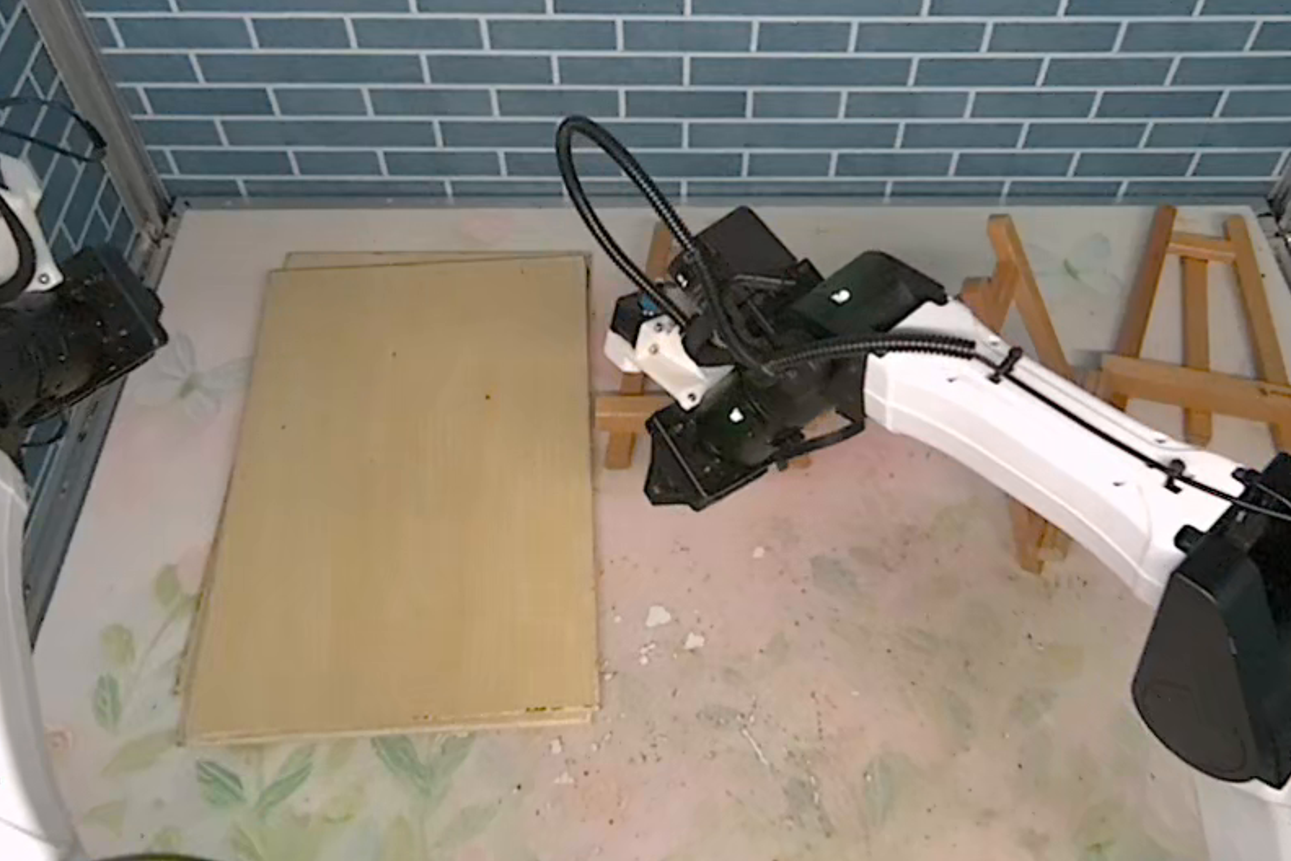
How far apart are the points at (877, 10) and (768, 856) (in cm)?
70.6
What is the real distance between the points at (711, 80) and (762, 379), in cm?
57.4
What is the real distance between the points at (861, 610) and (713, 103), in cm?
50.6
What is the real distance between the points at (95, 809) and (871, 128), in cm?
88.1
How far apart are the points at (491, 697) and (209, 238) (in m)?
0.594
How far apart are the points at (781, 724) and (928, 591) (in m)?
0.169
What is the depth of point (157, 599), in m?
0.959
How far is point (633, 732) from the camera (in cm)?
88.9
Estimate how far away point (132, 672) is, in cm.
91.8
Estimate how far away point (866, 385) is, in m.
0.624
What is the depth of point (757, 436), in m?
0.738
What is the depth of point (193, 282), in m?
1.180
